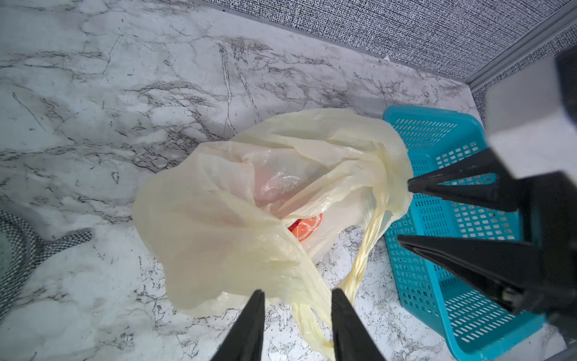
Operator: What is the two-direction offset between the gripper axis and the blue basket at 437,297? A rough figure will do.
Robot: right by 18cm and down by 15cm
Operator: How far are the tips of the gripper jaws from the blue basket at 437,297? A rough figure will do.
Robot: 26cm
